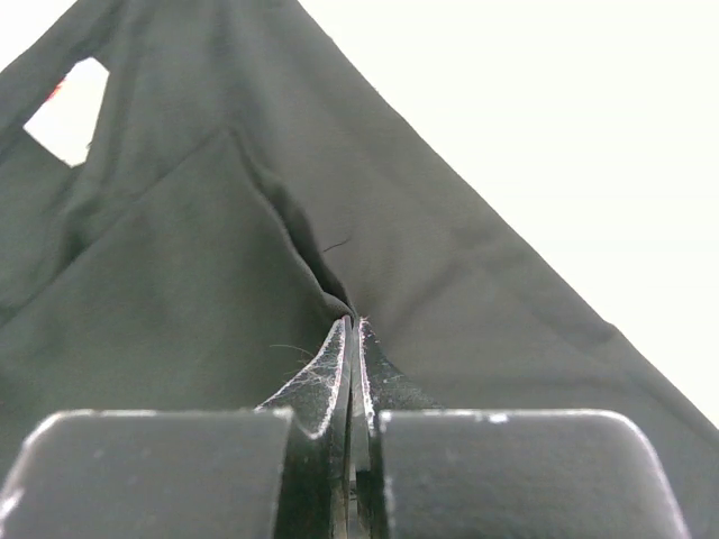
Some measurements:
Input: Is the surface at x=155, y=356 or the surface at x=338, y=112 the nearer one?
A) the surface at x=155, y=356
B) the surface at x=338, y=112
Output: A
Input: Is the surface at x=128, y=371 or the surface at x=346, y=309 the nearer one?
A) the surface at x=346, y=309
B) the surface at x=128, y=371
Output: B
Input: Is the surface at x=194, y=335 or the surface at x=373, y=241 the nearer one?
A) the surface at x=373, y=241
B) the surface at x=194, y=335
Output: B
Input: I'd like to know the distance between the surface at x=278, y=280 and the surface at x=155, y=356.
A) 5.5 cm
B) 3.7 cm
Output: A
